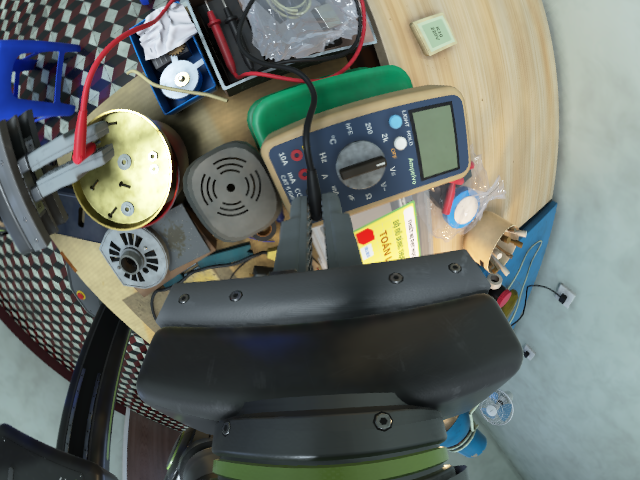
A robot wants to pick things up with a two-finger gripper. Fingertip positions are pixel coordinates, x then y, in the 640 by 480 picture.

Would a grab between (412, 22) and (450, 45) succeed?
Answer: No

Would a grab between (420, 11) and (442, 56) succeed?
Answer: Yes

